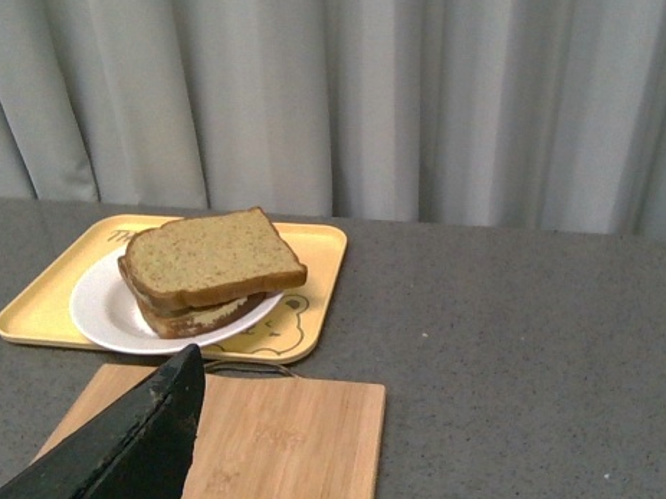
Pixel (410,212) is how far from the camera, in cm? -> about 72.1 centimeters
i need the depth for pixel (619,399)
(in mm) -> about 449 millimeters
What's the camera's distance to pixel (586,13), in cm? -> about 58.0 centimeters
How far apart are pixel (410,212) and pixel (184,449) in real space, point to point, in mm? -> about 643 millimeters
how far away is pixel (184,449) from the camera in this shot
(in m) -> about 0.094 meters
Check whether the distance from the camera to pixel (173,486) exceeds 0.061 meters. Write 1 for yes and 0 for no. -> 1
